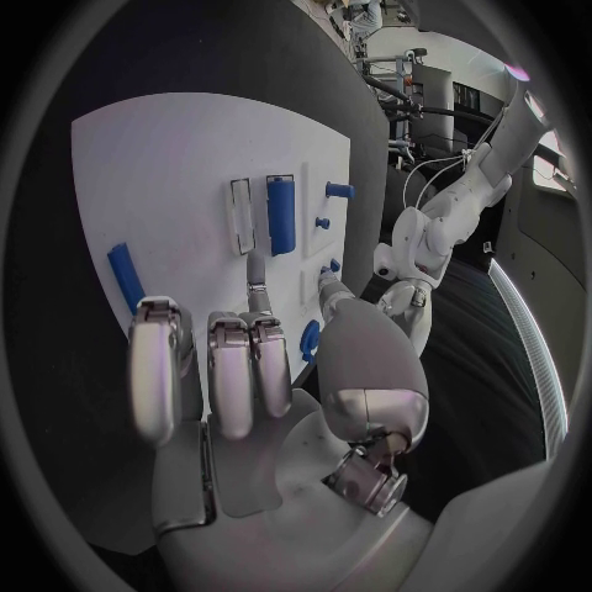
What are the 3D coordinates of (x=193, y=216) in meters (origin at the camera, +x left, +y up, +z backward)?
(0.079, 0.049, -0.111)

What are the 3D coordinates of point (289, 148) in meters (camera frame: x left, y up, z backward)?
(0.004, 0.135, -0.164)

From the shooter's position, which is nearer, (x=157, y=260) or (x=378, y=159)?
(x=157, y=260)

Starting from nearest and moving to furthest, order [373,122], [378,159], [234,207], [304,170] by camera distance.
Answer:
[234,207]
[304,170]
[373,122]
[378,159]

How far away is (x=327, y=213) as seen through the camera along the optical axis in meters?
0.255

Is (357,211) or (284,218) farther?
(357,211)

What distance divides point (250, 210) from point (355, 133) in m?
0.322

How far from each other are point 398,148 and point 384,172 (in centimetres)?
108.5

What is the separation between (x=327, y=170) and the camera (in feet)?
0.741

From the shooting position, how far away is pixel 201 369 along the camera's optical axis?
140 mm

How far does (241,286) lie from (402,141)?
5.286 feet

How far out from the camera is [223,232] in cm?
13.8

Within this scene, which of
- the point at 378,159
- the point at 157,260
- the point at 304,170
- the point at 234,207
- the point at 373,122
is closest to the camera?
the point at 157,260

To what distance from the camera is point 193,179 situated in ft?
0.335

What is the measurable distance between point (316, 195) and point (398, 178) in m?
1.254

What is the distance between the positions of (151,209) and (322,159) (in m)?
0.224

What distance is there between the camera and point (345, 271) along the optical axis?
1.354ft

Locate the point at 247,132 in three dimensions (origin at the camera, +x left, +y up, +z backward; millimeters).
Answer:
(42, 120, -122)

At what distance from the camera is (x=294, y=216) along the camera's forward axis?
0.159 metres

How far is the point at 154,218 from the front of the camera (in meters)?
0.088

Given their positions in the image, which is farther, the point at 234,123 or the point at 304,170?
the point at 304,170

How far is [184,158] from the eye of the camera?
0.091 m

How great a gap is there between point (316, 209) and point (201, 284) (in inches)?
6.87
